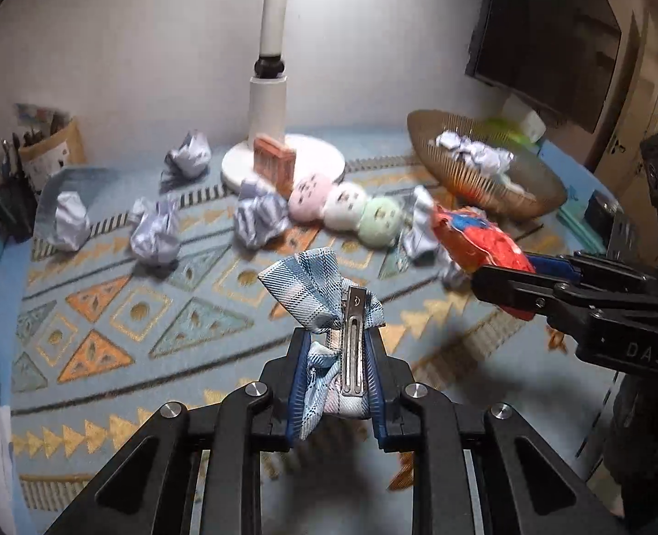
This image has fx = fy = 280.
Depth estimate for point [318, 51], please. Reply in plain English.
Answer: From where the picture was taken, point [318, 51] is about 328 millimetres away.
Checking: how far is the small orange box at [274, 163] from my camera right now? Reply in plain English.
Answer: The small orange box at [274, 163] is at a depth of 277 millimetres.
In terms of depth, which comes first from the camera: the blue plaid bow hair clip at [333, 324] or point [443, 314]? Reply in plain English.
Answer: Comparing the blue plaid bow hair clip at [333, 324] and point [443, 314], the smaller distance from the camera belongs to the blue plaid bow hair clip at [333, 324].
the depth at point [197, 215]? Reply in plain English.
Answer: Point [197, 215] has a depth from the camera of 276 millimetres.
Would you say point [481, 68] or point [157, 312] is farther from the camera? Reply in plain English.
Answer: Of the two, point [481, 68] and point [157, 312], the farther is point [481, 68].
